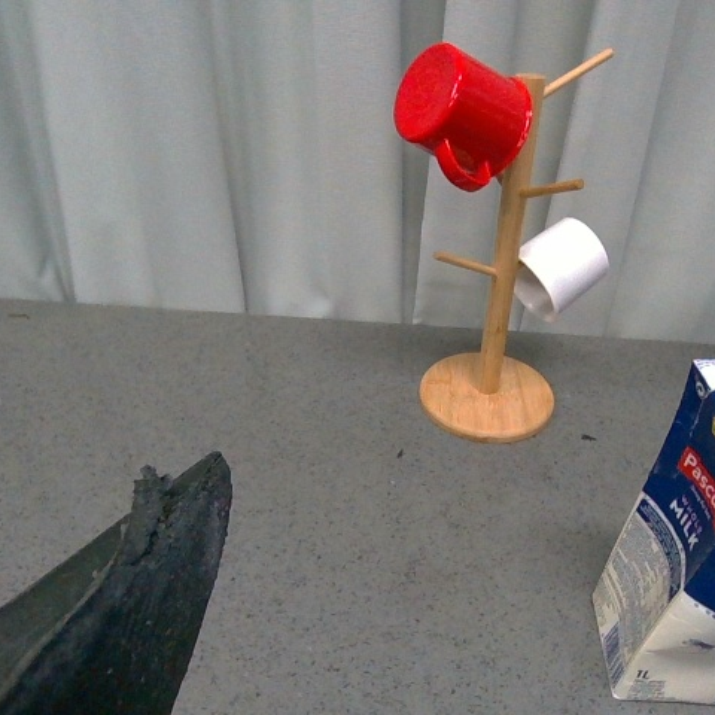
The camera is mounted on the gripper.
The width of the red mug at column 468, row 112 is 9.2 cm.
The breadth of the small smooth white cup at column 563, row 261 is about 8.5 cm.
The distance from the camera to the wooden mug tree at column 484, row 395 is 56.8 cm.
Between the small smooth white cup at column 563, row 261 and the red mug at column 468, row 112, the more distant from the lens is the small smooth white cup.
